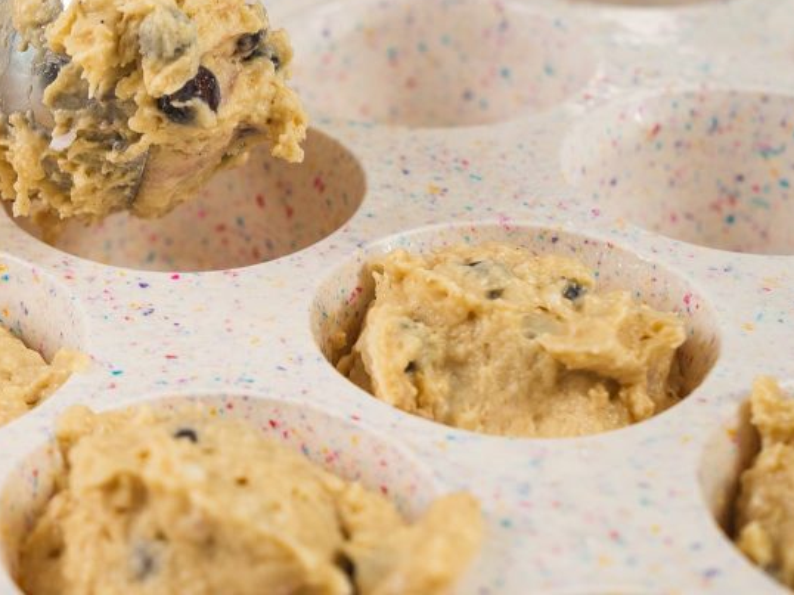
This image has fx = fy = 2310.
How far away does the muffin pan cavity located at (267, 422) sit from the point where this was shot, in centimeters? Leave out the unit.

38.2

